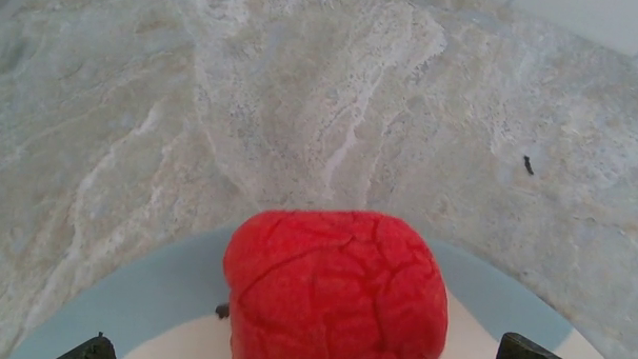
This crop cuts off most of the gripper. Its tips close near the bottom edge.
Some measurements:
<question>From the wrist cam's point of view, where is the red fruit at (333, 308) relative to the gripper's aim, horizontally and vertically? Answer in a sentence.</question>
<answer>Translate 0.6 centimetres right and 1.1 centimetres up.</answer>
<question>Is the fingertip distance to the plate at (143, 303) shorter than 10 centimetres?</question>
<answer>yes</answer>
